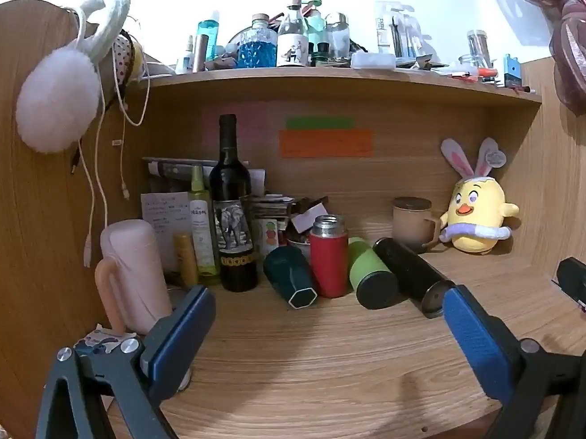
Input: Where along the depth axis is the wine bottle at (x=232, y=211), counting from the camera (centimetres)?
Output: 40.6 centimetres, roughly.
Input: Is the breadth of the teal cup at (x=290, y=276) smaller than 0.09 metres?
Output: Yes.
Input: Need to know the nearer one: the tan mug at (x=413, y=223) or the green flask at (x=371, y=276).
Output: The green flask, it seems.
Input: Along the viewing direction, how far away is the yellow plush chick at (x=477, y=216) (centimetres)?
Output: The depth is 53.0 centimetres.
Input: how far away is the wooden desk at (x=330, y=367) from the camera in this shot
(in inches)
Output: Depth: 10.9 inches.
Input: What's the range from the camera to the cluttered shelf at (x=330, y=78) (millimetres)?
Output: That's 366 millimetres.
